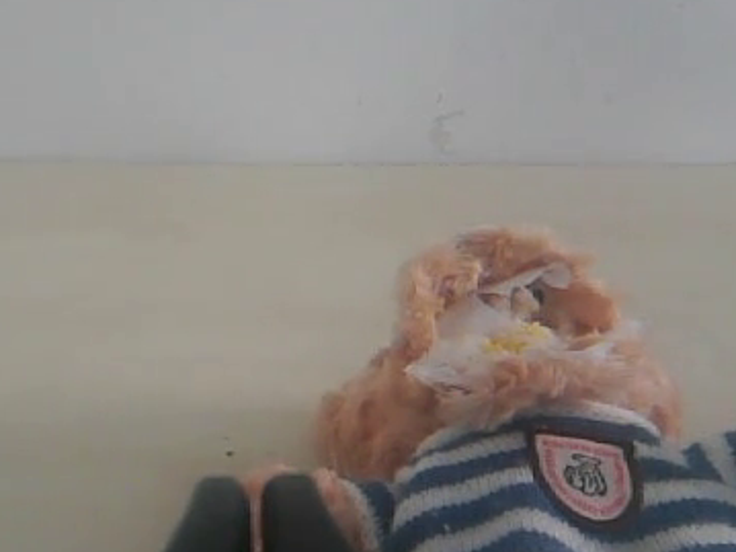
Input: I'd like the distance from the camera to the spot at pixel (605, 97). Report lengths in cm.
Output: The depth is 70.0 centimetres.
Input: I'd like the distance from the camera to the spot at pixel (72, 140). Report lengths in cm.
Output: The depth is 66.4 centimetres.
Input: I'd like the distance from the camera to the spot at pixel (603, 409). Report lengths in cm.
Output: The depth is 32.7 centimetres.
Input: I'd like the distance from the camera to the spot at pixel (9, 191). Report lengths in cm.
Output: The depth is 62.6 centimetres.
Input: I'd like the distance from the camera to the spot at pixel (222, 161). Report lengths in cm.
Output: The depth is 68.7 centimetres.
